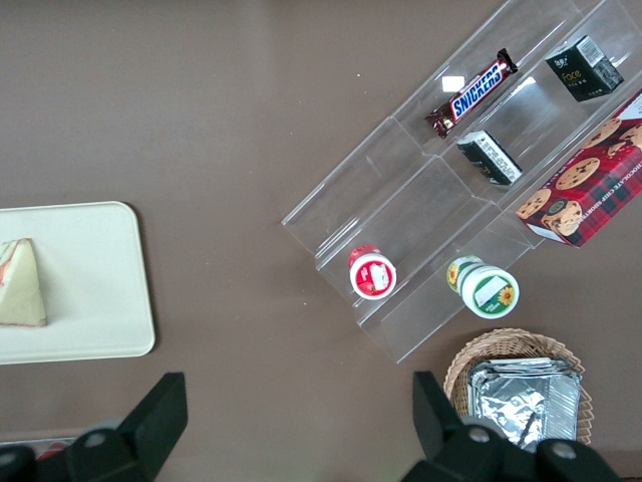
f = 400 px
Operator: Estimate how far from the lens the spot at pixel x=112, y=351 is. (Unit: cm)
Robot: 64.6
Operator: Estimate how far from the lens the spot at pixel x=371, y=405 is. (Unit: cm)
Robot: 65.3
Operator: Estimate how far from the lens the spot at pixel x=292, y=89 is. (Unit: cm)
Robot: 57.2
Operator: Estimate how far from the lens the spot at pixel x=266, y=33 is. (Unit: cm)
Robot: 56.0
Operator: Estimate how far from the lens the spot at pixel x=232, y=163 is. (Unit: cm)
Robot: 59.0
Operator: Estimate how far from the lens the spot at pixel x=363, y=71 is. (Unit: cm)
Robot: 56.8
